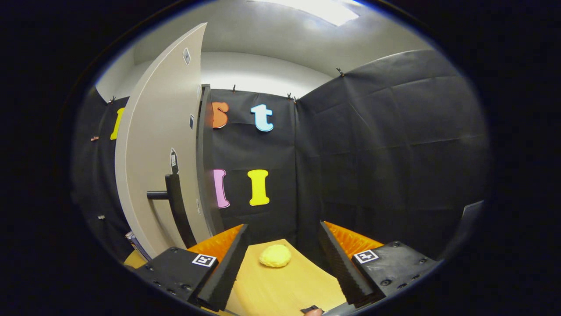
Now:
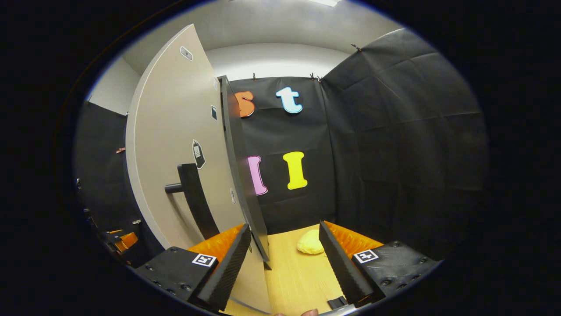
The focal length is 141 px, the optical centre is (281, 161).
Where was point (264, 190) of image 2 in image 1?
[227, 204]
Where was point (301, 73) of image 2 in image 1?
[279, 92]
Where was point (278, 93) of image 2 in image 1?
[252, 109]
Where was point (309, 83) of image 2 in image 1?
[284, 102]
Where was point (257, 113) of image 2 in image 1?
[228, 127]
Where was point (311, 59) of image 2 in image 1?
[292, 77]
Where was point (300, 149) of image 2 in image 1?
[265, 167]
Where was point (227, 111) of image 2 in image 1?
[203, 121]
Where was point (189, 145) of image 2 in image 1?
[168, 154]
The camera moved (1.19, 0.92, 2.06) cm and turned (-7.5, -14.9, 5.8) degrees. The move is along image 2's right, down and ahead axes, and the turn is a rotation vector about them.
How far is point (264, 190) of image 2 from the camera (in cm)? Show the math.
Same point in image 1: (227, 204)
Lens distortion: too large to triangulate
Estimated depth ≈ 88.6 cm
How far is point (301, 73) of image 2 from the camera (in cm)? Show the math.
Same point in image 1: (279, 92)
Lens distortion: too large to triangulate
Estimated depth ≈ 96.7 cm
